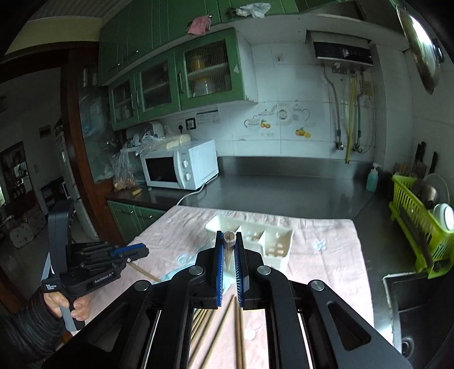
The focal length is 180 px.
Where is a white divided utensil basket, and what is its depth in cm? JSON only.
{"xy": [271, 241], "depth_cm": 38.1}
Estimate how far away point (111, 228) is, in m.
1.228
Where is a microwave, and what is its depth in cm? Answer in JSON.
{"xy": [188, 165], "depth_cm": 93.9}
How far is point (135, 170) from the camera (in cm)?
124.4
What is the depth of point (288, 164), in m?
1.072
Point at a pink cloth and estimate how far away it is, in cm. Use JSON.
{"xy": [178, 232], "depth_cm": 62.6}
